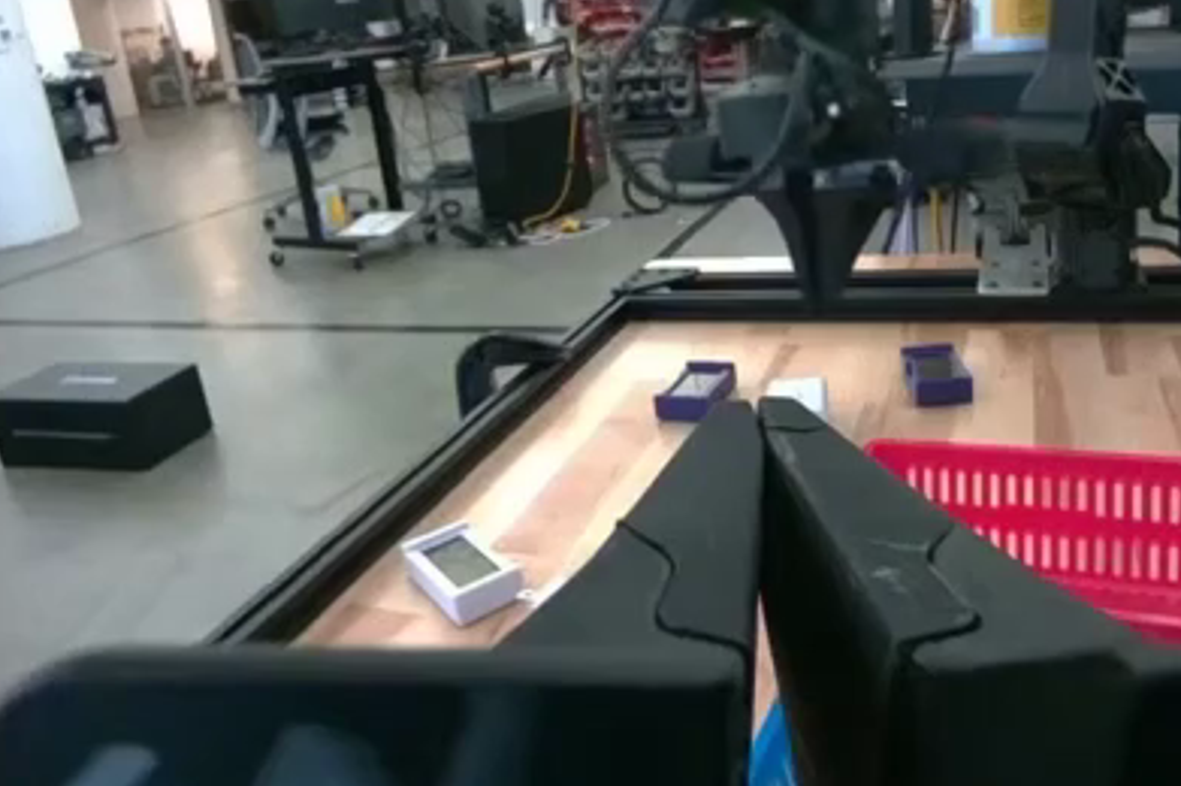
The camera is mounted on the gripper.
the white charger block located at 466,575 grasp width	3cm.
